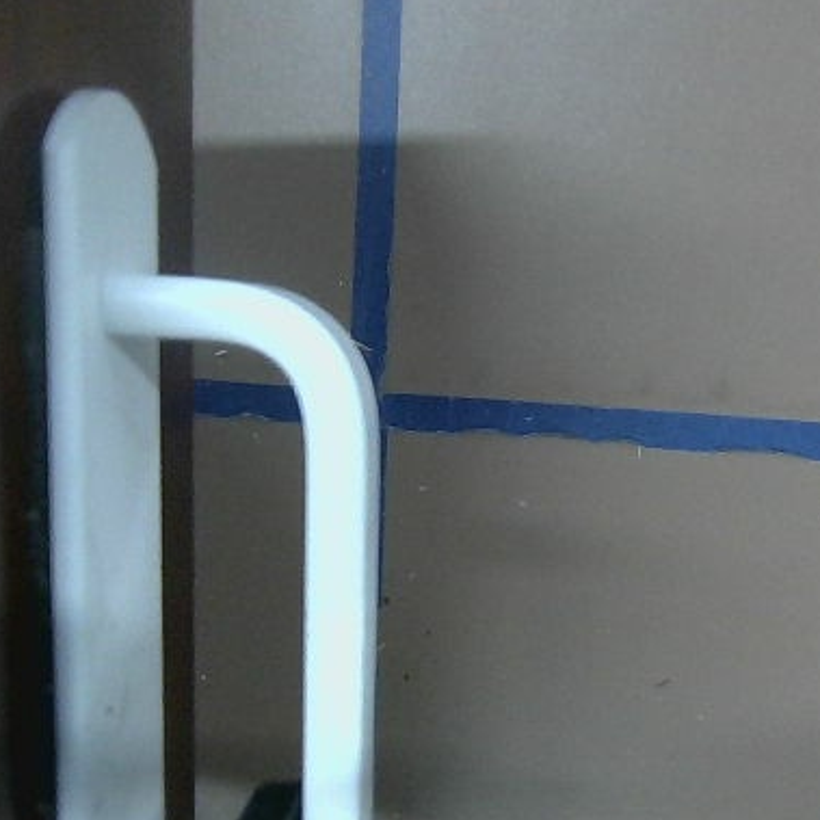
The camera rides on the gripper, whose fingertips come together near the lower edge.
Q1. If I want the jaws centered on the white bar handle located at <111, 306> vertically in the wrist view, how far up or down do I go?
A1. up by 0.077 m

Q2. In which direction and by how much should the end effector translate sideways to align with the white bar handle located at <111, 306>?
A2. left by 0.067 m

